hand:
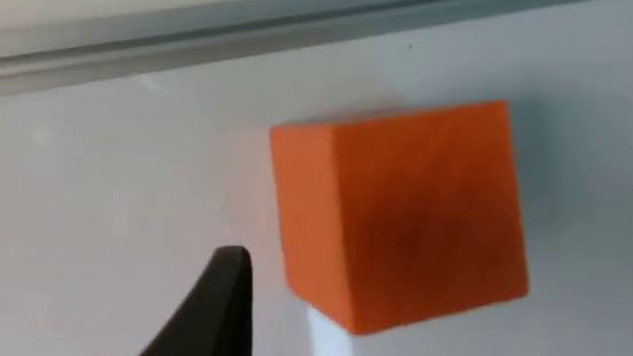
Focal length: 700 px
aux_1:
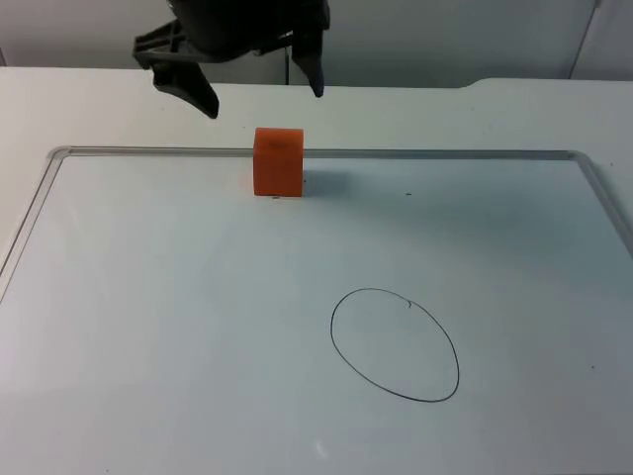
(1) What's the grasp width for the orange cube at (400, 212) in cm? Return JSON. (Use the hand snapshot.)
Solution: {"answer_cm": 5.0}
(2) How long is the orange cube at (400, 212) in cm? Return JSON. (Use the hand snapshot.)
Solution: {"answer_cm": 7.1}
